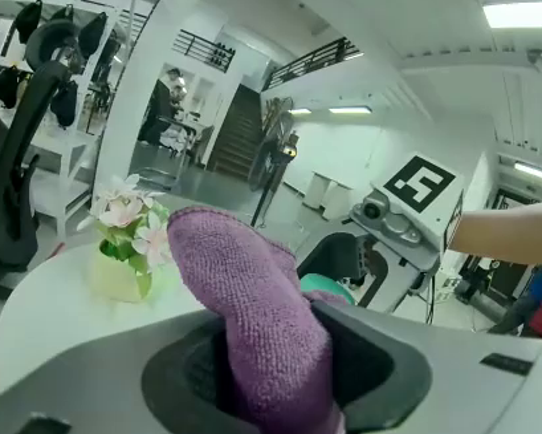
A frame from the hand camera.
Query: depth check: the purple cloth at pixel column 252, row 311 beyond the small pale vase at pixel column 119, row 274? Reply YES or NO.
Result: NO
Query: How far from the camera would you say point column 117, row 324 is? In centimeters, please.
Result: 28 centimeters
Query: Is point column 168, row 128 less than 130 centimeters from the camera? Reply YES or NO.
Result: NO
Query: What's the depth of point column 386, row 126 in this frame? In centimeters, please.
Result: 331 centimeters
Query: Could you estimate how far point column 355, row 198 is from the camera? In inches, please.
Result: 147 inches
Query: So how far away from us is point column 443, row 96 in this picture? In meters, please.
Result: 2.02 meters
